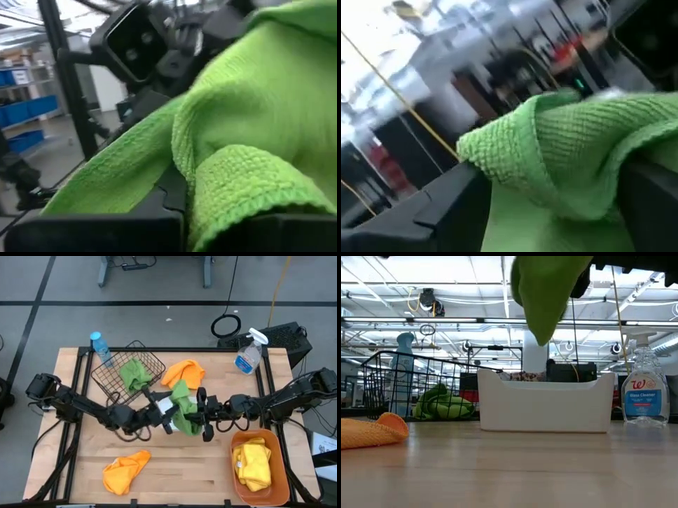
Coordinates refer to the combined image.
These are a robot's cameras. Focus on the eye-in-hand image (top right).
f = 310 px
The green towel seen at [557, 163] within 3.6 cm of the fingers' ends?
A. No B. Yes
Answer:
B. Yes
